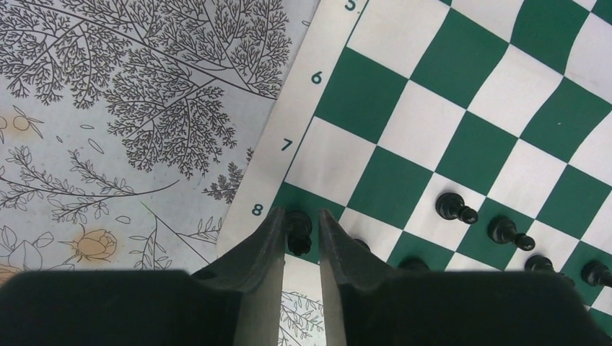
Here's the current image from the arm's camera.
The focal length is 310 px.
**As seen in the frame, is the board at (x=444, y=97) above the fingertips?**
Yes.

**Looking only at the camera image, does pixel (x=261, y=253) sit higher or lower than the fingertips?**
Pixel (x=261, y=253) is lower in the camera image.

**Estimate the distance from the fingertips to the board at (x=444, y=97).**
My estimate: 3.8 inches.

